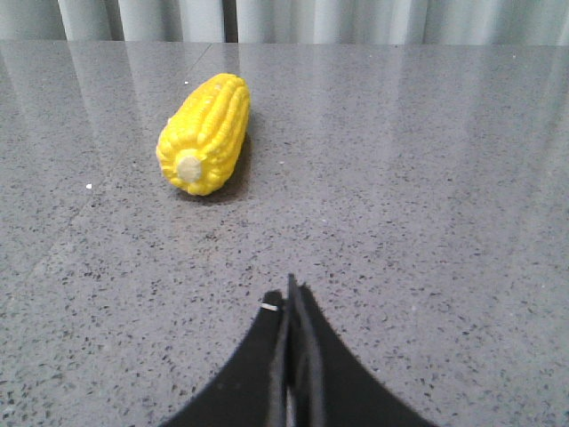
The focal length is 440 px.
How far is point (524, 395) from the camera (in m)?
0.163
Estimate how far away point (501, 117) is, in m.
0.401
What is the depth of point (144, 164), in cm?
32.1
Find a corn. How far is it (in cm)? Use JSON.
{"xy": [200, 141], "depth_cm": 25.2}
